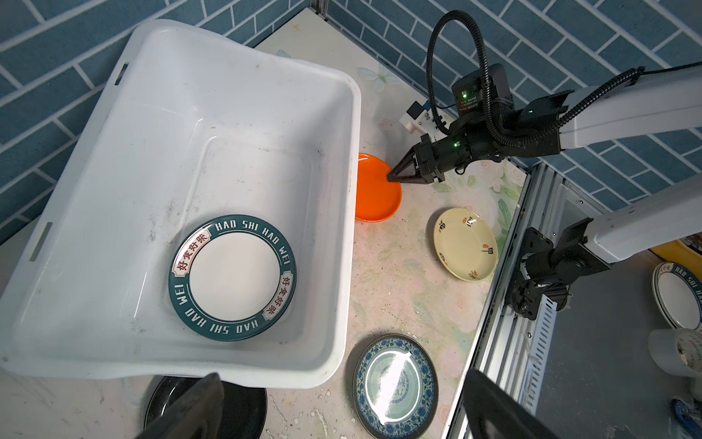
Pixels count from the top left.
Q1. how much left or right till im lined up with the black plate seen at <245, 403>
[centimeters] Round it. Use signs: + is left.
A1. +13

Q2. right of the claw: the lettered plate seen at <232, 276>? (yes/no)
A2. no

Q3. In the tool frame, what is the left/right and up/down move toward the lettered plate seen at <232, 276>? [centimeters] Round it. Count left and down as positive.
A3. (+17, +14)

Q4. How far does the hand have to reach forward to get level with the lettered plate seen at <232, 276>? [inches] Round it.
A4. 11

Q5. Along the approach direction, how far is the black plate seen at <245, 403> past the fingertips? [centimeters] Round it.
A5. 16

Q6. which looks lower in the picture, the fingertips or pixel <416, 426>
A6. pixel <416, 426>

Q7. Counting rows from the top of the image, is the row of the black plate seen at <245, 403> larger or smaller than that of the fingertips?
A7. larger

